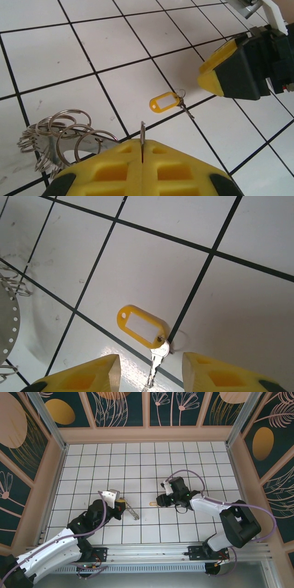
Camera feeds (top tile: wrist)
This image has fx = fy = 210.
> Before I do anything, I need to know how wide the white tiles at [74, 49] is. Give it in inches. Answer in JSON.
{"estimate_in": 3.7}
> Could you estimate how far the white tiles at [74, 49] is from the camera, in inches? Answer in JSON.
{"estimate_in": 12.3}
